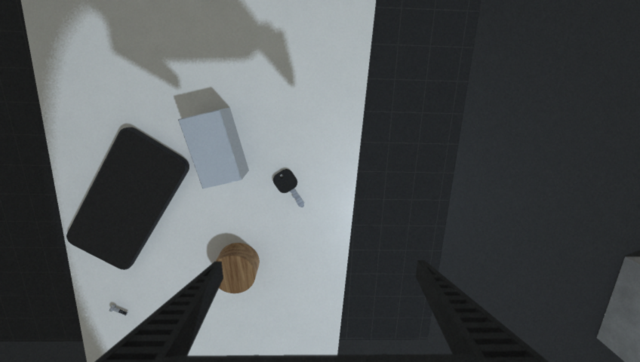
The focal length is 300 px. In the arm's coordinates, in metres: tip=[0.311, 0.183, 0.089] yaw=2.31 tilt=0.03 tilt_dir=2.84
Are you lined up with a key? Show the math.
Key: pixel (287, 185)
Where the gripper would land: (314, 174)
Error right in the image ≈ -0.028 m
Error up in the image ≈ -0.010 m
Image right, in the arm's axes = (cos(yaw), sin(yaw)) = (cos(2.31), sin(2.31)) = (-0.674, 0.739)
Image up, in the arm's axes = (-sin(yaw), cos(yaw)) = (-0.739, -0.674)
Move = error right × image right + error up × image up = -0.028 × (-0.674, 0.739) + (-0.010) × (-0.739, -0.674) = (0.026, -0.014) m
Goal = tip + move = (0.311, 0.183) + (0.026, -0.014) = (0.337, 0.169) m
Distance to move = √(0.026² + (-0.014)²) = 0.030 m
Lined up (within 0.02 m)? 0.030 ≥ 0.02, so no
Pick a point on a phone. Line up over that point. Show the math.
Phone: pixel (127, 198)
Where the gripper would land: (314, 174)
Error right in the image ≈ -0.188 m
Error up in the image ≈ -0.021 m
Image right, in the arm's axes = (cos(yaw), sin(yaw)) = (cos(2.31), sin(2.31)) = (-0.674, 0.739)
Image up, in the arm's axes = (-sin(yaw), cos(yaw)) = (-0.739, -0.674)
Move = error right × image right + error up × image up = -0.188 × (-0.674, 0.739) + (-0.021) × (-0.739, -0.674) = (0.142, -0.125) m
Goal = tip + move = (0.311, 0.183) + (0.142, -0.125) = (0.453, 0.058) m
Distance to move = √(0.142² + (-0.125)²) = 0.189 m
Lined up already (within 0.02 m)? 0.189 ≥ 0.02, so no
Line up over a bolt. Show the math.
Bolt: pixel (118, 310)
Where the gripper would land: (314, 174)
Error right in the image ≈ -0.226 m
Error up in the image ≈ -0.156 m
Image right, in the arm's axes = (cos(yaw), sin(yaw)) = (cos(2.31), sin(2.31)) = (-0.674, 0.739)
Image up, in the arm's axes = (-sin(yaw), cos(yaw)) = (-0.739, -0.674)
Move = error right × image right + error up × image up = -0.226 × (-0.674, 0.739) + (-0.156) × (-0.739, -0.674) = (0.268, -0.062) m
Goal = tip + move = (0.311, 0.183) + (0.268, -0.062) = (0.579, 0.121) m
Distance to move = √(0.268² + (-0.062)²) = 0.275 m
Lined up already (within 0.02 m)? 0.275 ≥ 0.02, so no
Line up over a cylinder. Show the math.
Cylinder: pixel (238, 267)
Where the gripper would land: (314, 174)
Error right in the image ≈ -0.079 m
Error up in the image ≈ -0.089 m
Image right, in the arm's axes = (cos(yaw), sin(yaw)) = (cos(2.31), sin(2.31)) = (-0.674, 0.739)
Image up, in the arm's axes = (-sin(yaw), cos(yaw)) = (-0.739, -0.674)
Move = error right × image right + error up × image up = -0.079 × (-0.674, 0.739) + (-0.089) × (-0.739, -0.674) = (0.119, 0.002) m
Goal = tip + move = (0.311, 0.183) + (0.119, 0.002) = (0.430, 0.185) m
Distance to move = √(0.119² + 0.002²) = 0.119 m
Lined up already (within 0.02 m)? 0.119 ≥ 0.02, so no
